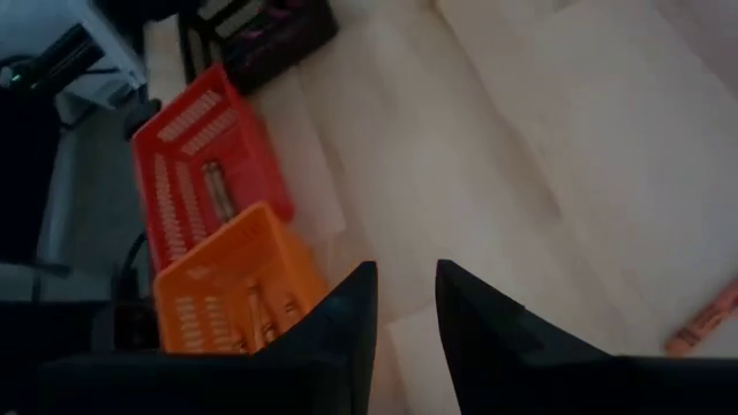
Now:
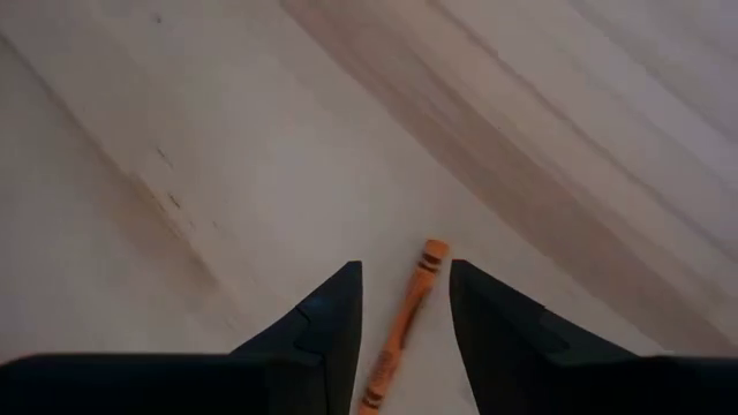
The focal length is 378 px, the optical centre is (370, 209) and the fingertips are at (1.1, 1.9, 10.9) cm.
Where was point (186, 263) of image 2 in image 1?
[540, 199]
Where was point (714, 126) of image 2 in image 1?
out of view
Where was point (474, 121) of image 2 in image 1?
out of view
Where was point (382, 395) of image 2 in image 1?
[701, 336]
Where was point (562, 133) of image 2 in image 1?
out of view
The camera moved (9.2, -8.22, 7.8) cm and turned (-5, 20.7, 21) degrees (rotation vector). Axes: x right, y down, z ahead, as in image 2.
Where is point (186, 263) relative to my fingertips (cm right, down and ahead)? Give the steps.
Same point in image 1: (540, 199)
Lens distortion: small
Without the rotation = (540, 199) rotated by (5, -20.7, -21) degrees = (378, 136)
Disparity in x = 378 - 186 = 192 px
Pixels from centre = 378 - 370 = 8 px
Depth = (focal length · move right - pixels from centre · move ahead) / disparity = (378 · 9.2 - 8 · 7.8) / 192 = (3477.6 - 62.4) / 192 = 3415.2 / 192 = 17.8 cm
Right of the camera = (x - centre x) · depth / focal length = (186 - 370) · 17.8 / 378 = -8.7 cm
Down from the camera = (y - centre y) · depth / focal length = (263 - 209) · 17.8 / 378 = 2.5 cm
Offset = (right, down, depth) - fingertips = (-8.7, 2.5, 17.8) - (1.1, 1.9, 10.9) = (-9.8, 0.6, 6.9) cm
Between the fingers? no
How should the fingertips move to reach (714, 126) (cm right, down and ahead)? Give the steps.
Same point in image 1: out of view, so can't triangulate
Depth ≈ 15.6 cm
Right of the camera ≈ 14.4 cm
Down from the camera ≈ -3.5 cm
Offset = (right, down, depth) - fingertips = (14.4, -3.5, 15.6) - (1.1, 1.9, 10.9) = (13.3, -5.4, 4.7) cm
Between the fingers? no
